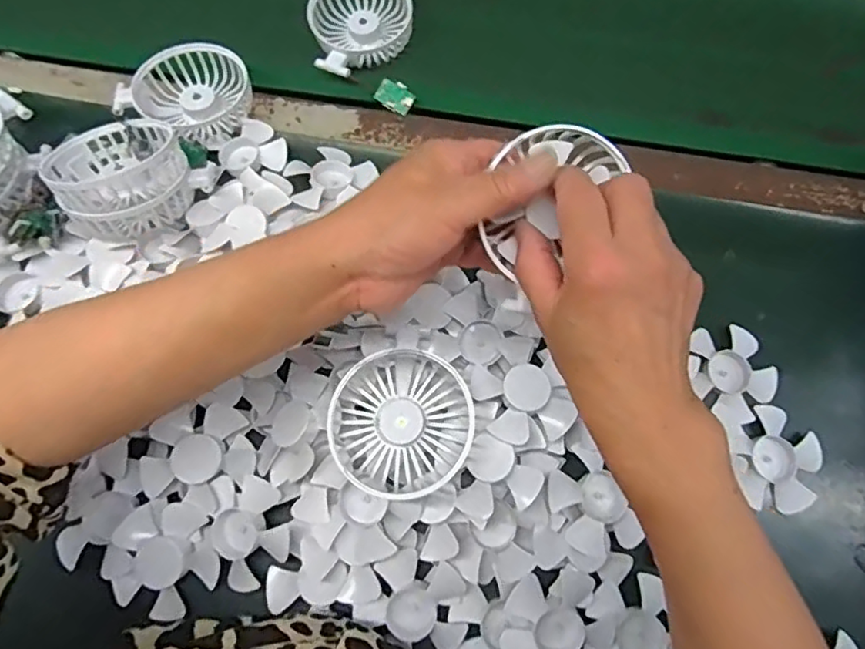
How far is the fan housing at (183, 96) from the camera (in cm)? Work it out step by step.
Opposite edges: (137, 69), (249, 114)
True span ≈ 10.2 cm
Span in the image = √((249 - 137)² + (114 - 69)²) = 121 px
Focal length ≈ 580 px
Depth = focal length · true span / span in the image = 580 · 10.2 / 121 = 48.9 cm
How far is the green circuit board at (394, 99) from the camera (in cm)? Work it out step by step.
Opposite edges: (378, 86), (412, 107)
True span ≈ 3.5 cm
Span in the image = √((412 - 378)² + (107 - 86)²) = 40 px
Depth = focal length · true span / span in the image = 580 · 3.5 / 40 = 50.8 cm
